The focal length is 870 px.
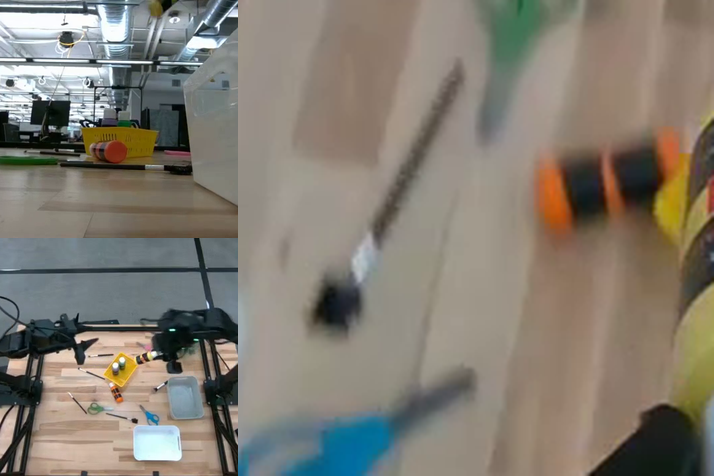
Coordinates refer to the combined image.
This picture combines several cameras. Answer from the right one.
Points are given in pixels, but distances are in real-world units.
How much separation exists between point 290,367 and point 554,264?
137 millimetres

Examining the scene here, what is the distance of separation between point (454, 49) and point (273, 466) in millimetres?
231

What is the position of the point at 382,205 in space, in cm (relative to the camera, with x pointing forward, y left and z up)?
(47.7, 4.4, 1.6)

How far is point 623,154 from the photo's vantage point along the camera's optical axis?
17.09 inches

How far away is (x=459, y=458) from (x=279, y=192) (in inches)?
6.46

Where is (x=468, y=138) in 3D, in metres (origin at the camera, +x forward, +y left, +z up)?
(0.482, 0.002, 0.052)

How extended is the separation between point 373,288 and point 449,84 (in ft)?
0.377

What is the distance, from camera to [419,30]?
501mm

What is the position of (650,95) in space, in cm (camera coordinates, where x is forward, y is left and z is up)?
(47.3, -9.4, 7.8)

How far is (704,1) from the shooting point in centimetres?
48.3

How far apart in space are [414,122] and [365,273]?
83 mm

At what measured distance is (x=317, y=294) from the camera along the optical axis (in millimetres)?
468

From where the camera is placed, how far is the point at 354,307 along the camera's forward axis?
465 mm

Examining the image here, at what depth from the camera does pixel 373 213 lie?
1.570ft

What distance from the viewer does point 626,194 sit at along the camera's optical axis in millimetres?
433

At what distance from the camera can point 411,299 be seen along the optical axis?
46.4 cm

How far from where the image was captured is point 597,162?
43.5 cm
